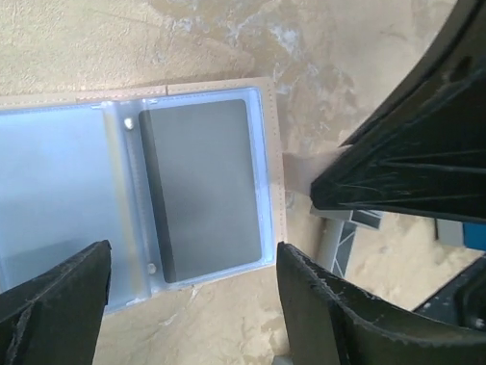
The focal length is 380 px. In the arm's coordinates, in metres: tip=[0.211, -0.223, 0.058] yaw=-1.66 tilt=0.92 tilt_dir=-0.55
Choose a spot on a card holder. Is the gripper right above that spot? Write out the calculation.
Card holder: at (163, 175)
Going straight down, the gripper lands at: (153, 235)
Gap right in the image ≈ 0.001 m
Gap up in the image ≈ 0.029 m
Image right, in the arm's axes = (cos(yaw), sin(yaw)) = (cos(-1.66), sin(-1.66)) = (-0.089, -0.996)
Image up, in the arm's axes = (-sin(yaw), cos(yaw)) = (0.996, -0.089)
Move = gap right × image right + gap up × image up = 0.001 × (-0.089, -0.996) + 0.029 × (0.996, -0.089) = (0.029, -0.004) m
Goal = tip + move = (0.211, -0.223) + (0.029, -0.004) = (0.240, -0.227) m
Distance to move = √(0.029² + (-0.004)²) = 0.029 m
Lined up (within 0.02 m)? 0.029 ≥ 0.02, so no
